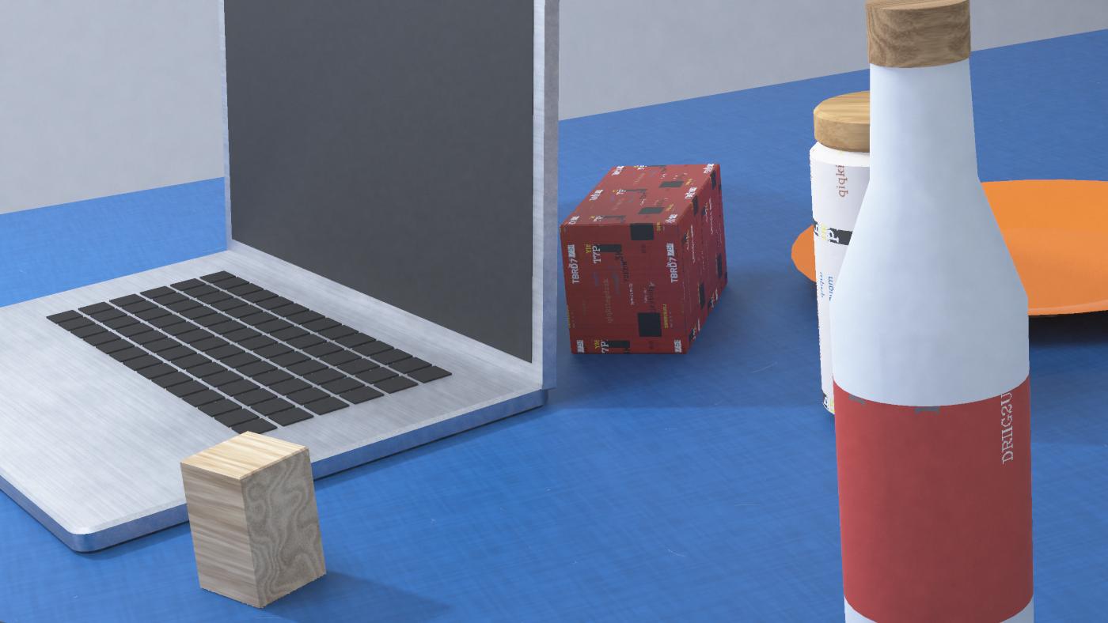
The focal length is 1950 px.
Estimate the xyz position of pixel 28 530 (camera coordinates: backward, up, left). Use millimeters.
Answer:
(-848, -95, 228)

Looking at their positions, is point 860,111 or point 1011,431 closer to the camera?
point 1011,431

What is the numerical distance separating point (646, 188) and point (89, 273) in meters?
0.399

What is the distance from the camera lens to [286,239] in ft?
3.736

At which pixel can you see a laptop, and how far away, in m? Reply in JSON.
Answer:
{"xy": [321, 269], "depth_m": 1.105}

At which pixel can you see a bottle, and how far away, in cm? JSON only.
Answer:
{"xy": [930, 351], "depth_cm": 57.3}

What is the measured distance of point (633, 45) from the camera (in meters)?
4.137

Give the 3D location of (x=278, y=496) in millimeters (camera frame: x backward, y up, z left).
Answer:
(-751, -71, 106)

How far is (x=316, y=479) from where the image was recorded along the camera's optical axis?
86.9 cm

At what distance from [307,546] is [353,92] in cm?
35.0

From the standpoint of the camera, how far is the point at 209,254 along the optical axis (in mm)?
1204

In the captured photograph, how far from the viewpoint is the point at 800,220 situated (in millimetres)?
1200

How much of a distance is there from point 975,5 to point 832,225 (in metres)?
3.882

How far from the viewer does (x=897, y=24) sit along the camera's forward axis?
0.561 meters

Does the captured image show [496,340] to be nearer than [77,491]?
No

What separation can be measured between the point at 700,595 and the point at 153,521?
24.6cm

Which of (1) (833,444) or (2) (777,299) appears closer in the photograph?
(1) (833,444)

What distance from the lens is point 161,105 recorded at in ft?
12.022

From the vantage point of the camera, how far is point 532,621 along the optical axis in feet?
2.367
